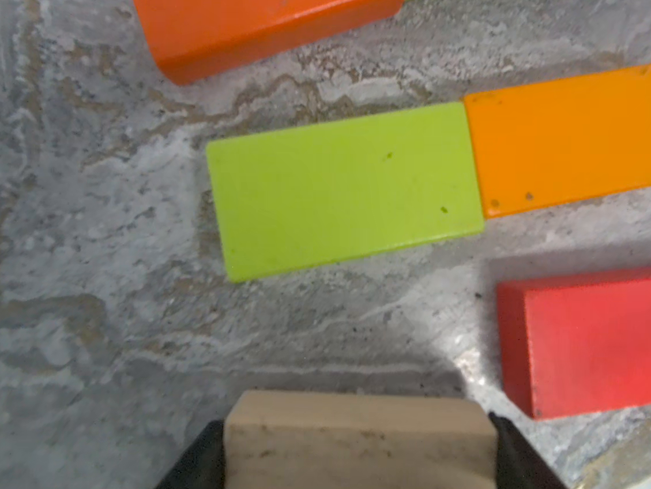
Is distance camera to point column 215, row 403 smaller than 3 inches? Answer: no
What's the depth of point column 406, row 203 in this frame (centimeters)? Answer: 8.5 centimeters
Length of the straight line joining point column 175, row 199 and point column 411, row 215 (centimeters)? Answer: 5.7 centimeters
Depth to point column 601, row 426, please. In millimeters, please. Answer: 102 millimeters
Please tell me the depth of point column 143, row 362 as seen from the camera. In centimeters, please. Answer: 9.9 centimeters
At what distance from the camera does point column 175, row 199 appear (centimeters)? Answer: 9.7 centimeters
